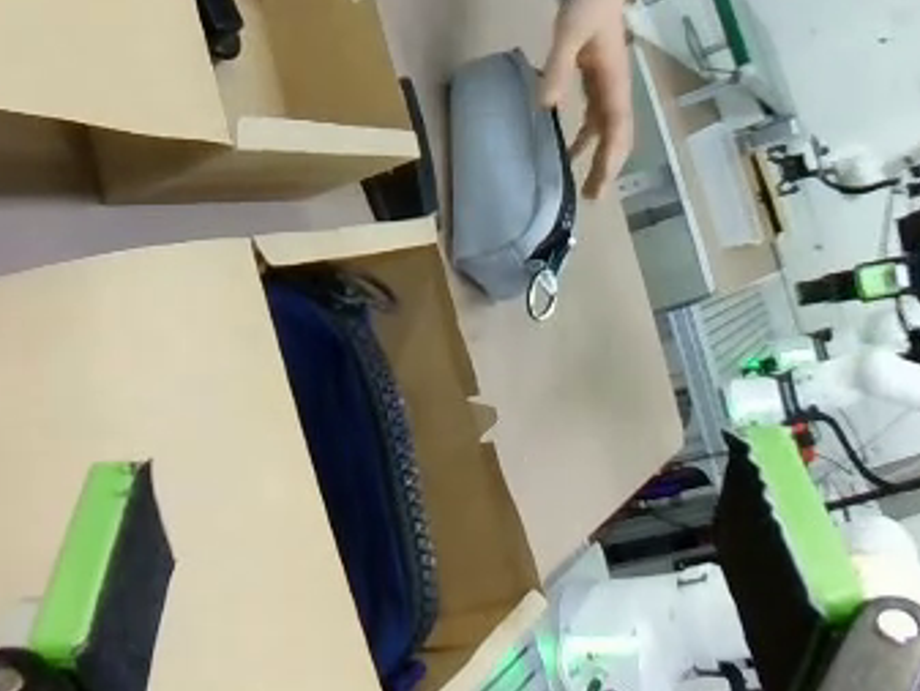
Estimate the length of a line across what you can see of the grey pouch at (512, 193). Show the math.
Physical span ~ 20.6 cm
Opposite edges: (510, 53), (514, 296)
Span in pixels = sqrt((514 - 510)**2 + (296 - 53)**2) = 243 px
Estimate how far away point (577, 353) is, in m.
0.943
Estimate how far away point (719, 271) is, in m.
2.399
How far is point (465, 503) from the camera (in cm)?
58.2
